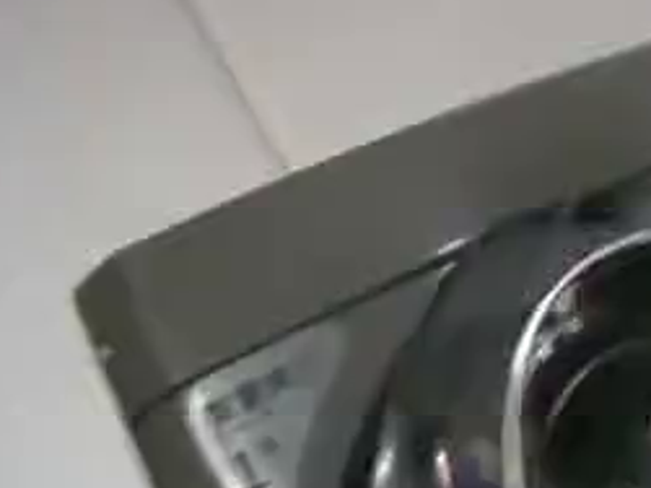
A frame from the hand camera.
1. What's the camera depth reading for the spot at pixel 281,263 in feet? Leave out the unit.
2.3
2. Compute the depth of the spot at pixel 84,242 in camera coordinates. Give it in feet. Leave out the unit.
5.5
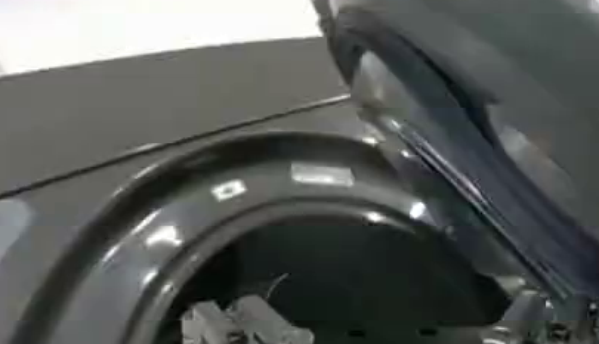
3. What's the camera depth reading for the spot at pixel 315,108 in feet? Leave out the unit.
2.1
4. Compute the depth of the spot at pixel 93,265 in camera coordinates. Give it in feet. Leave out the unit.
1.4
